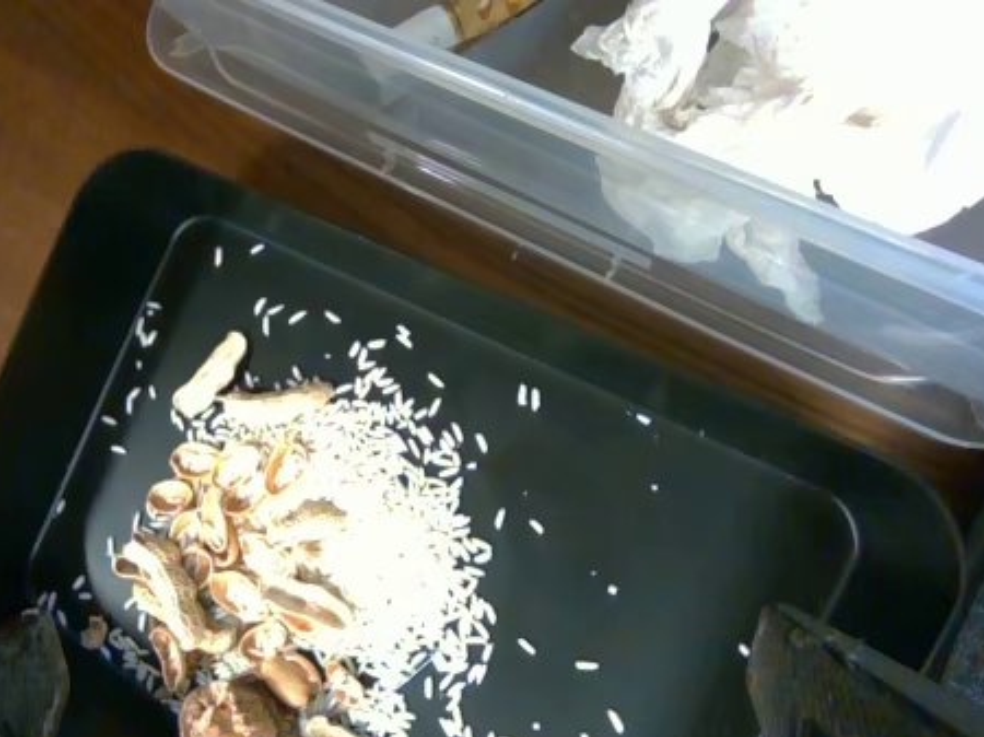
[request] What is the depth gap between the gripper fingertips and the shallow black tray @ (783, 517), along the approach direction only?
(A) 9.2 cm
(B) 5.9 cm
[reply] A
[request] What is the depth gap between the gripper fingertips and the white tissue @ (915, 101), along the approach direction only?
(A) 40.8 cm
(B) 6.6 cm
(C) 22.2 cm
(D) 12.1 cm
[reply] D
[request] Using the camera on my hand, how far up or down is the white tissue @ (915, 101) from where I point?
(A) 6.1 cm down
(B) 6.1 cm up
[reply] B
[request] distance left right from fingers to the white tissue @ (915, 101)?
(A) 12.6 cm right
(B) 12.6 cm left
[reply] A
[request] aim check on the shallow black tray, tolerance 5 cm
(A) No
(B) Yes
[reply] A
